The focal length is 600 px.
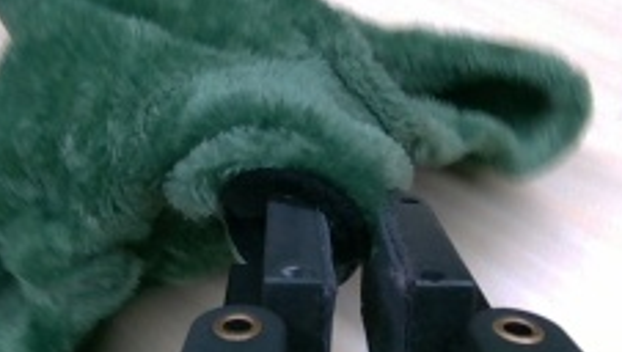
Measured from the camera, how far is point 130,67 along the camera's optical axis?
0.114m

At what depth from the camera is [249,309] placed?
70 mm

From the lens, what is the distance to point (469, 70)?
20.9cm

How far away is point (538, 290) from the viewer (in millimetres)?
217

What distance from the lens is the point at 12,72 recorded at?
12.4 centimetres

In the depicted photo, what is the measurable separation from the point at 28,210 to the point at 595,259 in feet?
0.635

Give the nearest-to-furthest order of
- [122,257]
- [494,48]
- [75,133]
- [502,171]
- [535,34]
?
[75,133] → [122,257] → [494,48] → [502,171] → [535,34]

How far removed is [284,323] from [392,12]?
10.31 inches

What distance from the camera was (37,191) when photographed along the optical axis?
129 millimetres

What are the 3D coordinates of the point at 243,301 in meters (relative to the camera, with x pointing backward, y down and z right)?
(-0.081, 0.017, -0.009)

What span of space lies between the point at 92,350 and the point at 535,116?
0.177 metres

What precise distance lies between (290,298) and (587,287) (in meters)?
0.179

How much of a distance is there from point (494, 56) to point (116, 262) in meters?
0.140

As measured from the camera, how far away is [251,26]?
12.8 centimetres

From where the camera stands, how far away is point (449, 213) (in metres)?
0.237

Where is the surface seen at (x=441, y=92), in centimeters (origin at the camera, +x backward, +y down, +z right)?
(-21.8, -3.0, 4.7)

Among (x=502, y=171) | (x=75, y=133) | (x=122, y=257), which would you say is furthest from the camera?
(x=502, y=171)

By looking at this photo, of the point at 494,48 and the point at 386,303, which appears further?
the point at 494,48

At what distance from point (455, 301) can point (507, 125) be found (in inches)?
6.43

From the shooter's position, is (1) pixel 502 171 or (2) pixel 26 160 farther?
(1) pixel 502 171

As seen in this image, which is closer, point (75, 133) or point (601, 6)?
point (75, 133)

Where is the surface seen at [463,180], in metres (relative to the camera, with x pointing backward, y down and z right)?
(-0.246, 0.002, 0.062)

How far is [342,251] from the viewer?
0.095 metres
